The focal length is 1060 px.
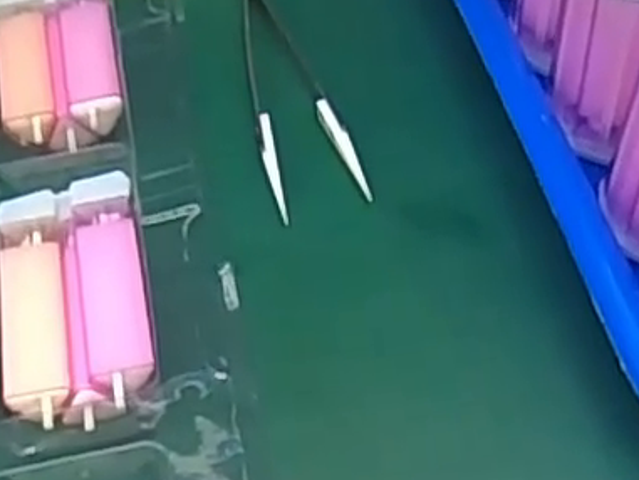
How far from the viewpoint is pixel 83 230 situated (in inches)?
11.82

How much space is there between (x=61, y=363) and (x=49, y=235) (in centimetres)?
4.3

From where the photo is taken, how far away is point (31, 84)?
339 millimetres

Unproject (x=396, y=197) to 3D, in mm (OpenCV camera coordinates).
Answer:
(23, -13, 322)

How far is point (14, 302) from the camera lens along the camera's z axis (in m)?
0.287

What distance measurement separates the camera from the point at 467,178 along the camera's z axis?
32.6 cm

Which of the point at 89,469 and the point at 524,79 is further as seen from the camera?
the point at 524,79

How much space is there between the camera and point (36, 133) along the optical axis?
0.330m

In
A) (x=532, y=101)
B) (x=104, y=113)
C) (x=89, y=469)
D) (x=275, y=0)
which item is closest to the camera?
(x=89, y=469)

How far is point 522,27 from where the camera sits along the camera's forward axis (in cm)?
33.3

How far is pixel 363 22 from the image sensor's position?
366mm

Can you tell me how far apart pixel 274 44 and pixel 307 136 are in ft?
0.135

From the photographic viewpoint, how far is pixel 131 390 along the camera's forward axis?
0.895ft

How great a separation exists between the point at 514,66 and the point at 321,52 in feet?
0.240

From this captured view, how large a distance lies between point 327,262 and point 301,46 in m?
0.087

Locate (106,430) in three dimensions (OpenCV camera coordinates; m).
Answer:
(-0.055, 0.049, 0.274)

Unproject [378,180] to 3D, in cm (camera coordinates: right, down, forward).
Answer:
(1.8, -1.8, 32.5)

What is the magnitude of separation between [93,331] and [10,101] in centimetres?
9.5

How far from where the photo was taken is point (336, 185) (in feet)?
1.063

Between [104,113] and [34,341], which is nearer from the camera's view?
[34,341]

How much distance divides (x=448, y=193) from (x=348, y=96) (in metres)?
0.049

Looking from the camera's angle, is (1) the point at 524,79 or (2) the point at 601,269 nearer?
(2) the point at 601,269

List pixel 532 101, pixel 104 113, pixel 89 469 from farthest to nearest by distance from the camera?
pixel 104 113, pixel 532 101, pixel 89 469
